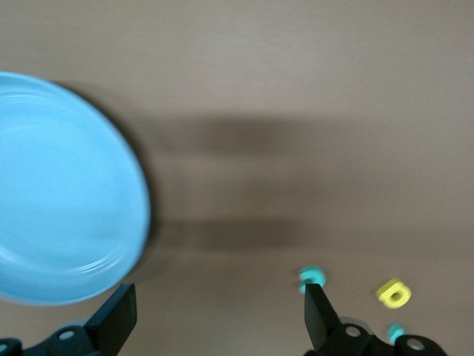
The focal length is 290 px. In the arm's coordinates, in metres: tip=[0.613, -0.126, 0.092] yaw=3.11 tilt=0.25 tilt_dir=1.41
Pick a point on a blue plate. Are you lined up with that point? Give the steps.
Blue plate: pixel (60, 193)
Where the gripper would land: (231, 214)
Gap right in the picture ~ -0.150 m
Gap up in the picture ~ 0.022 m
Picture right, in the arm's axes = (cos(yaw), sin(yaw)) = (cos(3.11), sin(3.11)) = (-1.000, 0.032)
Picture up, in the arm's axes = (-sin(yaw), cos(yaw)) = (-0.032, -1.000)
Move = gap right * picture right + gap up * picture up = -0.150 * (-1.000, 0.032) + 0.022 * (-0.032, -1.000) = (0.149, -0.027) m
Goal = tip + move = (0.613, -0.126) + (0.149, -0.027) = (0.762, -0.153) m
Length of the move = sqrt(0.149**2 + (-0.027)**2) = 0.151 m
Lined up (within 0.02 m)? 0.151 >= 0.02, so no
